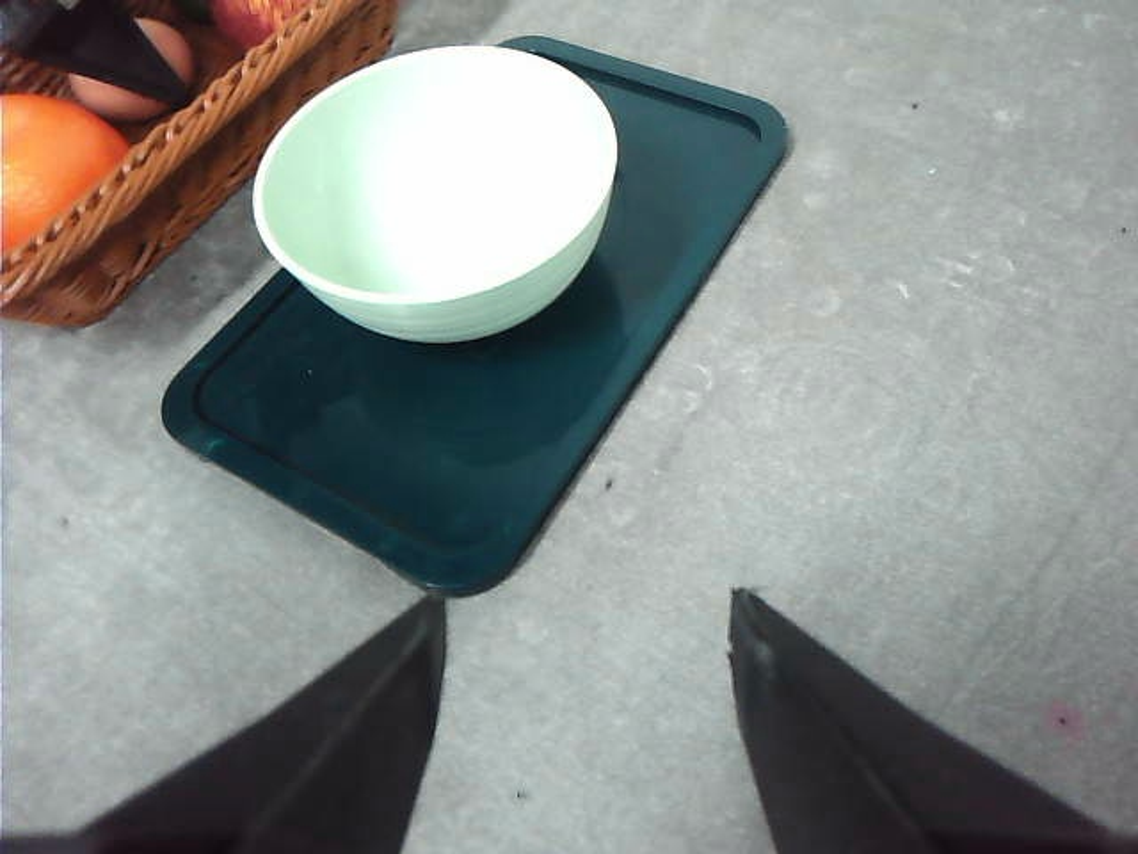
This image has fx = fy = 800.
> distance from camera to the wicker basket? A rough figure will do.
34 cm.
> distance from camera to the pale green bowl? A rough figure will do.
35 cm.
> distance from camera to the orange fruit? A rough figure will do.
32 cm.
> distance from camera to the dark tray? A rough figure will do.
30 cm.
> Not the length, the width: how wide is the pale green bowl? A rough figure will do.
13 cm.
